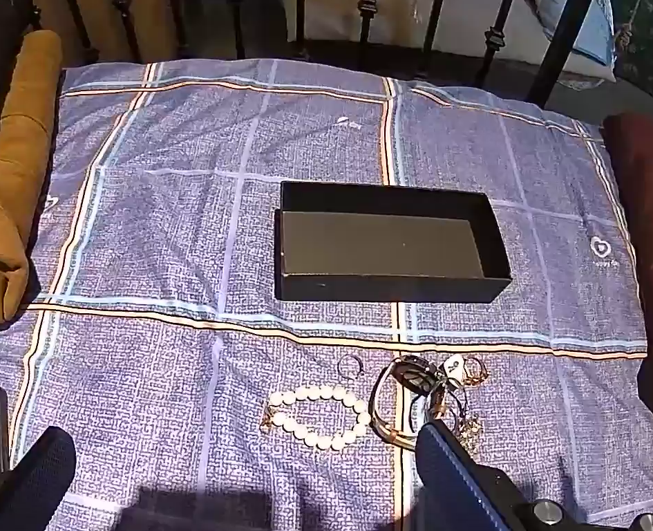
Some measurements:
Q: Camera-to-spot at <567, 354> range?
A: 13.9 in
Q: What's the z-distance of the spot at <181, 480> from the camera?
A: 9.9 in
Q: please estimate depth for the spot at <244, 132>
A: 17.2 in
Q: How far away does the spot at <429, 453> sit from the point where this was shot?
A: 4.0 in
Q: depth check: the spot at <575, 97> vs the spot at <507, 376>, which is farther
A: the spot at <575, 97>
